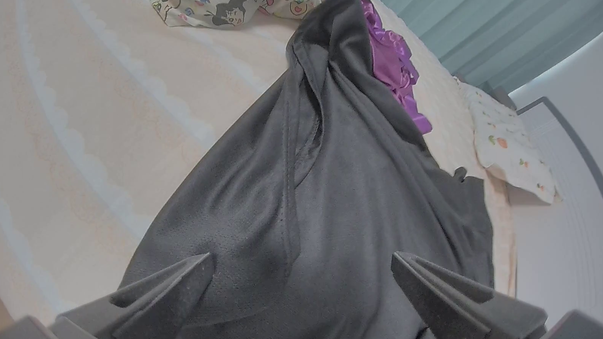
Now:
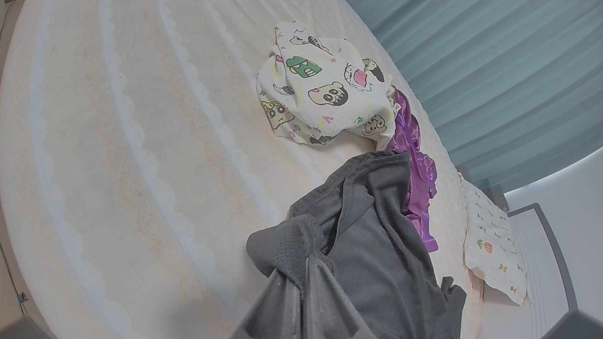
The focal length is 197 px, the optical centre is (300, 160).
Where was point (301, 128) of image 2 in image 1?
[193, 9]
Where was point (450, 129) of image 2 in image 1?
[433, 37]
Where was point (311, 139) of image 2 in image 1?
[213, 20]
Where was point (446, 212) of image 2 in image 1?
[444, 108]
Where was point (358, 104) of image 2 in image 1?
out of view
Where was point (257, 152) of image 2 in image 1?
[141, 41]
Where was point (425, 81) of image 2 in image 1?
out of view
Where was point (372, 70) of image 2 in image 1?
out of view
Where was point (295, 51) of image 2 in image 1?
out of view
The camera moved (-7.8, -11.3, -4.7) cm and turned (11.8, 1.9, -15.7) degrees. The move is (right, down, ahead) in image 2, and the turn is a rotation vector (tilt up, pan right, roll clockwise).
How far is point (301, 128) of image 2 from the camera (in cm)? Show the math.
Same point in image 1: (193, 9)
Lens distortion: too large to triangulate
Estimated depth ≈ 23.7 cm
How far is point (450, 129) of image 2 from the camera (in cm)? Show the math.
Same point in image 1: (433, 37)
Lens distortion: too large to triangulate
Estimated depth ≈ 125.2 cm
